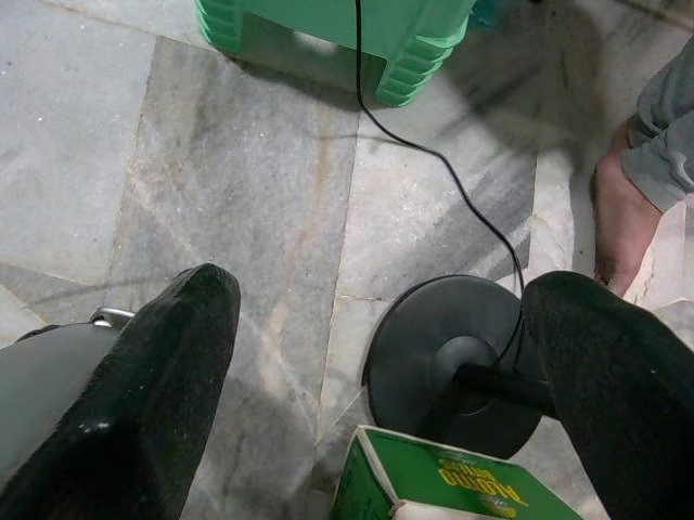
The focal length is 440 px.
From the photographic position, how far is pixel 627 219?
70.7 centimetres

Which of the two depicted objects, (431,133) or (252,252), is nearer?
(252,252)

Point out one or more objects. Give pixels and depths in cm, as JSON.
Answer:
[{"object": "green box", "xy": [455, 481], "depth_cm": 55.4}]

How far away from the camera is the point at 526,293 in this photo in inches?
4.06

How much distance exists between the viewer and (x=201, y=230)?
62.5 cm

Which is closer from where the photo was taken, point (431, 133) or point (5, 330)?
point (5, 330)

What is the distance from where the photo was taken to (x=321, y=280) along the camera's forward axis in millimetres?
659

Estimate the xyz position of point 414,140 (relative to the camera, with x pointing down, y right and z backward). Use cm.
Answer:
(-19.4, 10.5, -70.2)

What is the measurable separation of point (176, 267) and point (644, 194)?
0.719 metres

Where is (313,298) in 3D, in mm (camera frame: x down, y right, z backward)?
(56, -53, -655)

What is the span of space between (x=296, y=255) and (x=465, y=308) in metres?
0.273

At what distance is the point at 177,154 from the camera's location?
62.5cm

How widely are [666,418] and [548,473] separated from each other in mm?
794

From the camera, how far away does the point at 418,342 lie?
2.174 feet

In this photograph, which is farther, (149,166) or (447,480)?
(149,166)

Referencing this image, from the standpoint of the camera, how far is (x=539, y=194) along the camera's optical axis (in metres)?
0.751

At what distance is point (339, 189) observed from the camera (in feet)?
2.202

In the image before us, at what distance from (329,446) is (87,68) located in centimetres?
64.3
